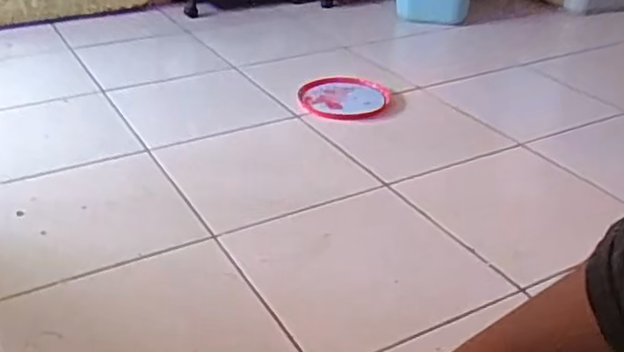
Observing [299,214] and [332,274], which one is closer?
[332,274]

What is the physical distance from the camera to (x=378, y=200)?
3.604 feet

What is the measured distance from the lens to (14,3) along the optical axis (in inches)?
73.93

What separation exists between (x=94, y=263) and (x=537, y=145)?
0.882 meters

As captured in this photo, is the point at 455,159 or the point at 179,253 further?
the point at 455,159

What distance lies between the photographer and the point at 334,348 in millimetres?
781

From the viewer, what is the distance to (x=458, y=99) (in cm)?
170.7

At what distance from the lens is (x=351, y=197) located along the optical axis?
1.095 m

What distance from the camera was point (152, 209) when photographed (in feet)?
3.341

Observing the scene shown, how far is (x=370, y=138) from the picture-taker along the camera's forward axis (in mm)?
1299

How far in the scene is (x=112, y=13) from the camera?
2029 mm

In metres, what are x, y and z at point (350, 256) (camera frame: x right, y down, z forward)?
(0.054, 0.114, 0.946)

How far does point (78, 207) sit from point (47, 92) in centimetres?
54.0

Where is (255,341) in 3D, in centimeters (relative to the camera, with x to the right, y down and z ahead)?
(-6.7, 19.5, 78.8)

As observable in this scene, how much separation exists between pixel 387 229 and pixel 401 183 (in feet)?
0.439

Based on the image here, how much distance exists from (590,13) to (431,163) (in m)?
1.350

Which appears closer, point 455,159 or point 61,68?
point 455,159

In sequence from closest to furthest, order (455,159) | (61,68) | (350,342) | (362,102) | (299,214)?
(350,342) < (299,214) < (455,159) < (362,102) < (61,68)

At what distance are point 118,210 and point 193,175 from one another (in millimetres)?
164

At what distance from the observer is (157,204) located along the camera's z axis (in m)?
1.029

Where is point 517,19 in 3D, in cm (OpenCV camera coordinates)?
(66.5, -50.6, 215.7)

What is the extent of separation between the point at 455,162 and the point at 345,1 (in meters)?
1.229

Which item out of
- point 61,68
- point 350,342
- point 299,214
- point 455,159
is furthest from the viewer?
point 61,68
